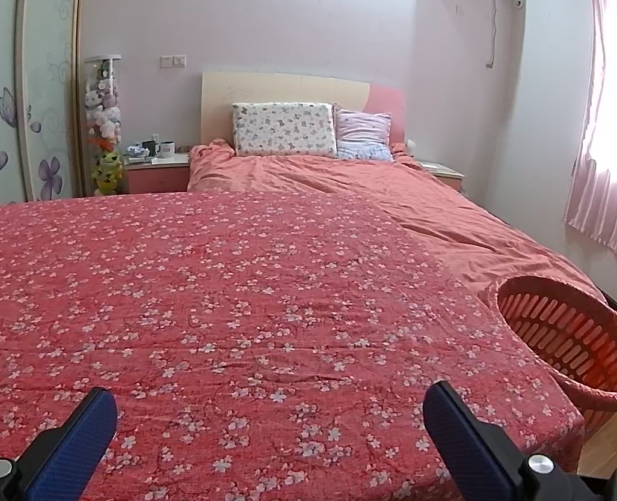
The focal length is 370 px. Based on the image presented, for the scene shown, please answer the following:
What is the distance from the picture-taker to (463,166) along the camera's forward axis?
3117 mm

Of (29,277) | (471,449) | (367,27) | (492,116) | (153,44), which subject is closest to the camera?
(471,449)

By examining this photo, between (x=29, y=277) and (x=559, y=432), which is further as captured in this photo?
(x=29, y=277)

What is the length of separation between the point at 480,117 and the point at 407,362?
3.321 m

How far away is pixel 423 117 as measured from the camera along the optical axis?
2.831 metres

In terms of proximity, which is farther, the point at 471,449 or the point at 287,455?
the point at 287,455

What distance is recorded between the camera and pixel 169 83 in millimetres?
2239

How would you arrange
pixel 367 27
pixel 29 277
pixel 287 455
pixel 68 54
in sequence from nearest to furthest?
pixel 287 455 → pixel 29 277 → pixel 68 54 → pixel 367 27

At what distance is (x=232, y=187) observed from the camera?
1618mm

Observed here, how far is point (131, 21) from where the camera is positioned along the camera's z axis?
6.470 feet

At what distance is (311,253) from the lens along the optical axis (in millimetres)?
467

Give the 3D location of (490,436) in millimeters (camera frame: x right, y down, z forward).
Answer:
(47, 45, 76)

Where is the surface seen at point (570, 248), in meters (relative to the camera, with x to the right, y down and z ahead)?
(2.040, -0.067, 2.351)

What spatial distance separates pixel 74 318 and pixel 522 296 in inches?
23.67

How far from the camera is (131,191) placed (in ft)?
6.991

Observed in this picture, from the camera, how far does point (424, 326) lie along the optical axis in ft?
1.138

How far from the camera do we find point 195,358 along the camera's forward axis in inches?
10.66

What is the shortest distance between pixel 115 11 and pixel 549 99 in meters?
3.333

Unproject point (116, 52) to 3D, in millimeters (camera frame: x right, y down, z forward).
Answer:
(-1254, -1396, 2031)

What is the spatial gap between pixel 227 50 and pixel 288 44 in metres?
0.430

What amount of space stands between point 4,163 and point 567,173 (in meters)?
3.580

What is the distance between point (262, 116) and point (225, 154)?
1.290 ft

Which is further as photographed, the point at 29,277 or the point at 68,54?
the point at 68,54
